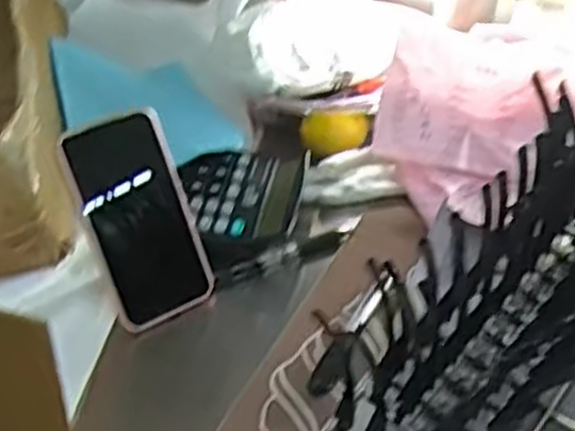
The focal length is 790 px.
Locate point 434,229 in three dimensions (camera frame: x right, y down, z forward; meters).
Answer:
(0.131, 0.012, 0.702)

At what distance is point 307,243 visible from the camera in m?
0.70

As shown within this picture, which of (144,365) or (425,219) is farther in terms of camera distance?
(425,219)

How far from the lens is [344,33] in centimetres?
82.0

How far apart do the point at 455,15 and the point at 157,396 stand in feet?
2.03

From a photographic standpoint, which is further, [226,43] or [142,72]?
[142,72]

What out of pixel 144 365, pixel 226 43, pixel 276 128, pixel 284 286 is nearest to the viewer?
pixel 144 365

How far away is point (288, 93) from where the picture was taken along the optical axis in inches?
29.93

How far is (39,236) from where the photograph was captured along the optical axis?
61.4 cm

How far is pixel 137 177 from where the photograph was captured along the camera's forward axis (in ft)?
2.02

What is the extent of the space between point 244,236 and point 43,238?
16.3 cm

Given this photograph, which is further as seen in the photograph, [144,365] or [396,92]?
[396,92]

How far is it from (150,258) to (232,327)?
0.319ft

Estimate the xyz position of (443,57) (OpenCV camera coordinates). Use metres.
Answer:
(0.142, -0.144, 0.716)

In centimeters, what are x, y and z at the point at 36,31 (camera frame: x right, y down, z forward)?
(-25.7, -19.0, 82.8)

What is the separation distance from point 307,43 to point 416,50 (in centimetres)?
11.8

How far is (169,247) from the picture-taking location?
0.64 metres

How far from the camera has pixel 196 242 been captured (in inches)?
25.62

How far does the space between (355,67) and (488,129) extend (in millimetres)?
170

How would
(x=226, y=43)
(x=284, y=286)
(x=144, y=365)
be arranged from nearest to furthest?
(x=144, y=365) → (x=284, y=286) → (x=226, y=43)

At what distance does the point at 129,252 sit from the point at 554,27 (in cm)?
47.5

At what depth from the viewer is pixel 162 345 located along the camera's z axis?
2.101 ft

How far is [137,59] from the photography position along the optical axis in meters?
0.92
